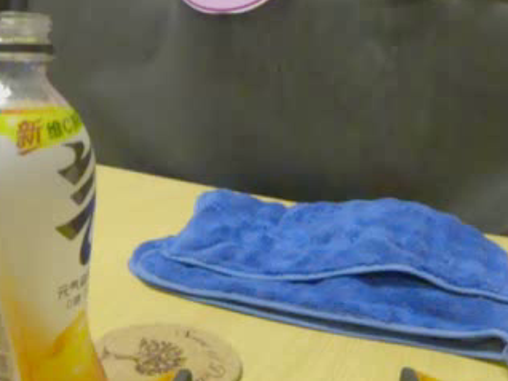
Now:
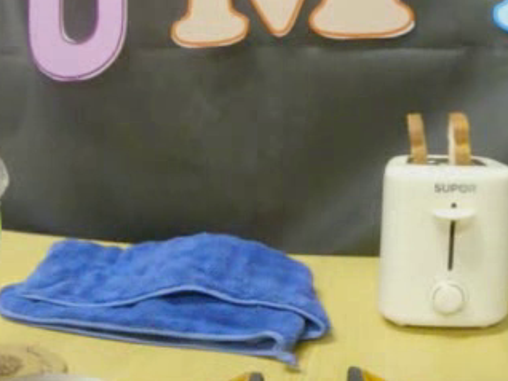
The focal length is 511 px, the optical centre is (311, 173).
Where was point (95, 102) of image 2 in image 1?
[245, 39]
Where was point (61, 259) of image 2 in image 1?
[217, 214]
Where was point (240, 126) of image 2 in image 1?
[418, 82]
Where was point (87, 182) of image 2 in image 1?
[226, 125]
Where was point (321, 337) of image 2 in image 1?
out of view
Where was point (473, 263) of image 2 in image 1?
out of view
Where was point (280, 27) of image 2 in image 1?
out of view
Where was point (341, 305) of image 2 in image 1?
out of view
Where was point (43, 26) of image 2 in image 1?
out of view
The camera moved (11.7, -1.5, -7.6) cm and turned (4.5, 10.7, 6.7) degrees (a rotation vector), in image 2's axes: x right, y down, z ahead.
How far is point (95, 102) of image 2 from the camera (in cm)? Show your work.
In image 1: (245, 39)
Lens distortion: too large to triangulate
Estimated depth ≈ 85.8 cm
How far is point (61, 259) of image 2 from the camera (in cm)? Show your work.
In image 1: (217, 214)
Lens distortion: too large to triangulate
Estimated depth ≈ 54.3 cm
